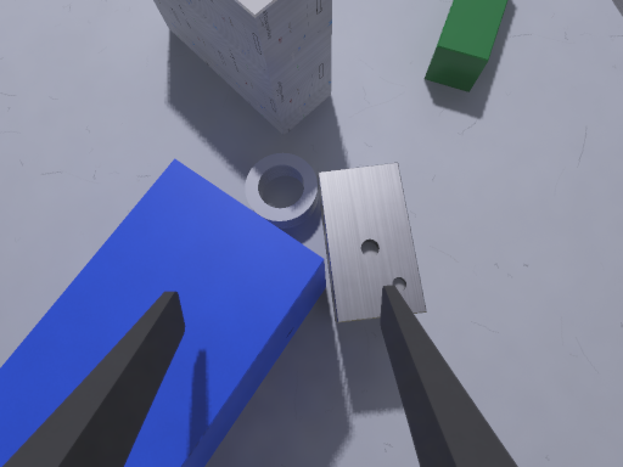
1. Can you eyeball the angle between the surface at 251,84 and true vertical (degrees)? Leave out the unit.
0
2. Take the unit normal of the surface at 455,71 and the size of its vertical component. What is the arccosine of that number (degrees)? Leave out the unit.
90
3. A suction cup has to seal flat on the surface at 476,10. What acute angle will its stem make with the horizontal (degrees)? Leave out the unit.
90
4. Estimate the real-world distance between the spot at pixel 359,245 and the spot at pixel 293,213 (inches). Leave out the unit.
3
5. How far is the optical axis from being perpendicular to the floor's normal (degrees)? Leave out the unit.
76
